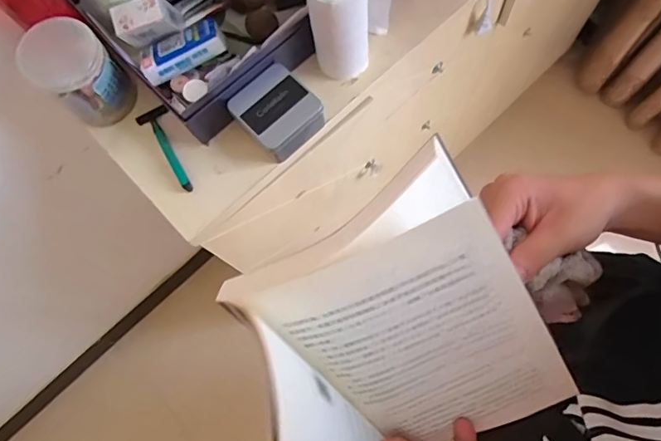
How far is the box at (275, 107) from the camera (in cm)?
57.4
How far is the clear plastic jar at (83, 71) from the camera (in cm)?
57.5
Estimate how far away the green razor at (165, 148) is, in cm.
58.9
